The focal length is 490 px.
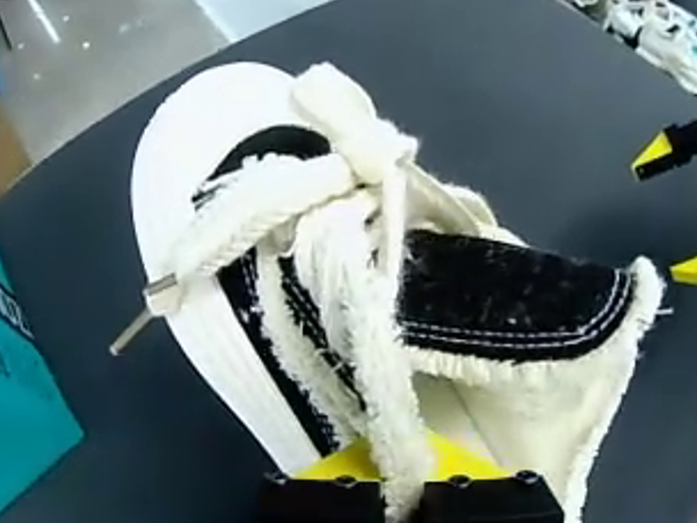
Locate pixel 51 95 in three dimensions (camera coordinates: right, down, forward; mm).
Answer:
(-1235, -664, 1634)

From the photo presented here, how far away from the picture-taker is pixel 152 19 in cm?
188.3

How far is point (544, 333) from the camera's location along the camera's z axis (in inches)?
4.02

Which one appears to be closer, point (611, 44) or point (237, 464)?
point (237, 464)

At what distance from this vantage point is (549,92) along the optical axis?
1.740 ft

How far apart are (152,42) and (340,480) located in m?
2.132

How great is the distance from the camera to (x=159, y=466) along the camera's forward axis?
314mm

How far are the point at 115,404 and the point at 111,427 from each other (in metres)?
0.019

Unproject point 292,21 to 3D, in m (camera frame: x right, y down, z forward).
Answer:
(-0.080, -0.310, 0.575)

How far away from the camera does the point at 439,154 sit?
0.466 metres

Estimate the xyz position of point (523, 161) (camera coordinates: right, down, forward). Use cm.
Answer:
(18.0, -10.4, 47.0)

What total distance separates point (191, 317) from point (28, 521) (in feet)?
1.036

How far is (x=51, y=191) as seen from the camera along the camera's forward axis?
0.429m

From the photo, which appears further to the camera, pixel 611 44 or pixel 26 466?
pixel 611 44

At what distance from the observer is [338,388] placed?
12.8 cm

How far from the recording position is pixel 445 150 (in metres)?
0.471

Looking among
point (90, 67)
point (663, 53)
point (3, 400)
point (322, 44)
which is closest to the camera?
point (3, 400)

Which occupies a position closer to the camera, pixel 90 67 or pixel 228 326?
pixel 228 326

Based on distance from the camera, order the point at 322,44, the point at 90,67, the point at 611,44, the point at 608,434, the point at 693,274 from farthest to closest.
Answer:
the point at 90,67 > the point at 611,44 > the point at 322,44 > the point at 608,434 > the point at 693,274

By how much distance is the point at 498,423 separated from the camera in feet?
0.398

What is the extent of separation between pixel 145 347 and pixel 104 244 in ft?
0.364

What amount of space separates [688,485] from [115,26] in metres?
2.440

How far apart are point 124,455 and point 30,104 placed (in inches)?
74.69
